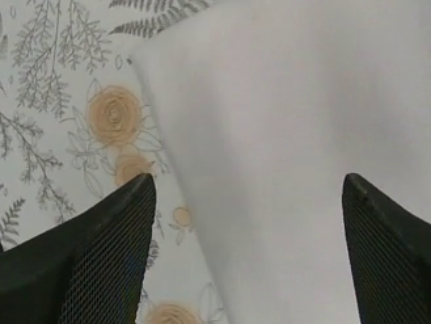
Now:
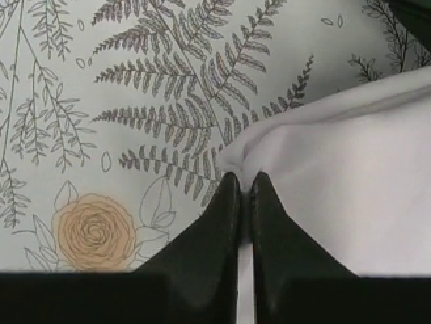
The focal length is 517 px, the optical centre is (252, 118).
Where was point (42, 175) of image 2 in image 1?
[78, 77]
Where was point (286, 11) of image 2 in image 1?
out of view
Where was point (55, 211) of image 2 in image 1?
[87, 102]
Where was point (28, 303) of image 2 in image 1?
on the gripper
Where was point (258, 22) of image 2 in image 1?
out of view
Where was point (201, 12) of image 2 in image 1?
out of view
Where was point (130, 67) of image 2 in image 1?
out of view
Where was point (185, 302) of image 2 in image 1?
on the gripper
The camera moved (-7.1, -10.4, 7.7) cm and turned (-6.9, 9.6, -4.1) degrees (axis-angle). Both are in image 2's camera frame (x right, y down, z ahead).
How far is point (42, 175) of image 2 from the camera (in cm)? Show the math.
Same point in image 1: (78, 77)
Lens distortion: small
With the camera's turn undone = (78, 77) rotated by (6.9, -9.6, 4.1) degrees = (-24, -9)
Disparity in y = -9 - 175 = -184 px
Pixels from centre = -9 - 118 = -127 px
Depth = (focal length · move down - pixels from centre · move ahead) / disparity = (517 · (-10.4) - (-127) · 7.7) / (-184) = (-5376.8 - (-977.9)) / (-184) = -4398.9 / (-184) = 23.9 cm
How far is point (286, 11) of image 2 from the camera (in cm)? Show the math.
Same point in image 1: out of view, so can't triangulate
Depth by eye ≈ 22.1 cm
